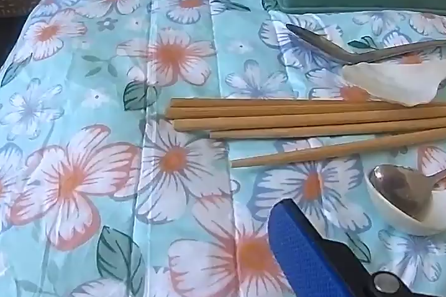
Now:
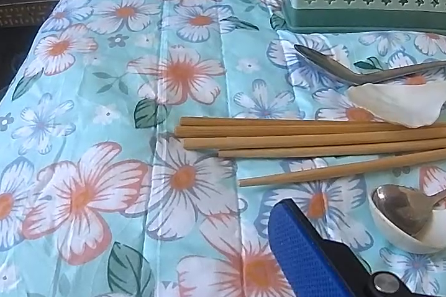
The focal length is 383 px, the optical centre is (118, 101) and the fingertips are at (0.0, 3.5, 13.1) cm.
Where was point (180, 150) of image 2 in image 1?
[170, 132]
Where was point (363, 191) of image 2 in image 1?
[360, 172]
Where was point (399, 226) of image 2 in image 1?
[398, 207]
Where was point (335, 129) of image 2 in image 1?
[330, 109]
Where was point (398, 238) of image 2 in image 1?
[397, 219]
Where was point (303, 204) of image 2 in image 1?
[298, 187]
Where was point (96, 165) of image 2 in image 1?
[85, 149]
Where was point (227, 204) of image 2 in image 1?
[219, 186]
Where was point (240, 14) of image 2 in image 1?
out of view
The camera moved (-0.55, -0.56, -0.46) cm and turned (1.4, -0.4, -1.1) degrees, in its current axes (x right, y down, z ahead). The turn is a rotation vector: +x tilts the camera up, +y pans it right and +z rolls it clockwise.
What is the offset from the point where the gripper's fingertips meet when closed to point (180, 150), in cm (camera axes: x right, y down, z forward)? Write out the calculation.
Same point in image 1: (170, 132)
Lens distortion: small
Corrected for the turn = (170, 132) rotated by (-1.4, 0.4, 1.1) degrees = (172, 142)
Shift in x = 172 - 180 = -8 px, too small to triangulate
Estimated depth ≈ 23.4 cm
Right of the camera = (x - centre x) * depth / focal length = (180 - 118) * 23.4 / 383 = 3.8 cm
Down from the camera = (y - centre y) * depth / focal length = (150 - 101) * 23.4 / 383 = 3.0 cm
From the fingertips = (right, down, depth) - fingertips = (3.8, 3.0, 23.4) - (0.0, 3.5, 13.1) = (3.8, -0.5, 10.3) cm
Would closing now pinch that exact spot? no
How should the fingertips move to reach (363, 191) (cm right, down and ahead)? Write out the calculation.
Same point in image 1: (360, 172)
Lens distortion: too large to triangulate
Estimated depth ≈ 18.8 cm
Right of the camera ≈ 14.5 cm
Down from the camera ≈ 5.4 cm
From the fingertips = (right, down, depth) - fingertips = (14.5, 5.4, 18.8) - (0.0, 3.5, 13.1) = (14.5, 1.9, 5.7) cm
Would closing now pinch that exact spot? no
